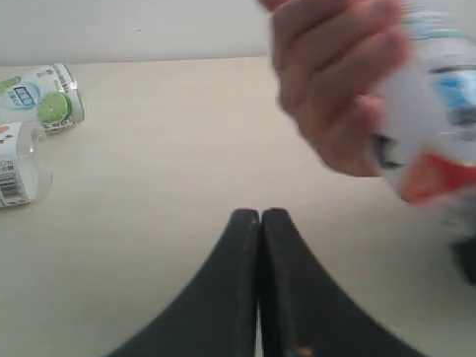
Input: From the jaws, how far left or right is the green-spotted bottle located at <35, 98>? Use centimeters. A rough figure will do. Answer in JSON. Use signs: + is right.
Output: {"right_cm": -21}
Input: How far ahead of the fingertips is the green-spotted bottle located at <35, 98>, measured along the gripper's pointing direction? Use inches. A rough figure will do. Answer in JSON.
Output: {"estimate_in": 13}
